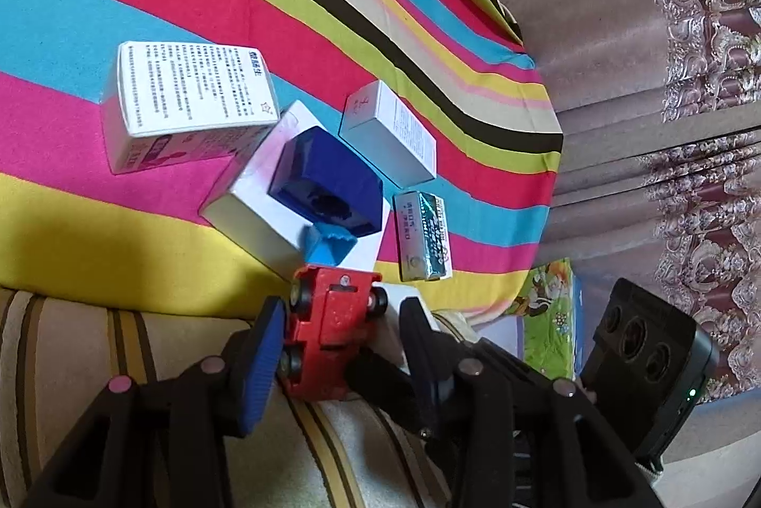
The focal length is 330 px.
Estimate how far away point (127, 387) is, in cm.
6.2
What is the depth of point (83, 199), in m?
0.100
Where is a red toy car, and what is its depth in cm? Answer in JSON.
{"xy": [334, 306], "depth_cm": 11.3}
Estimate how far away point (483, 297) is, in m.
0.403
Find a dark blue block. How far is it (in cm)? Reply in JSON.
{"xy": [322, 181], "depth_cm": 12.4}
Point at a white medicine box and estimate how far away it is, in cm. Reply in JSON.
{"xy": [378, 124], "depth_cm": 21.2}
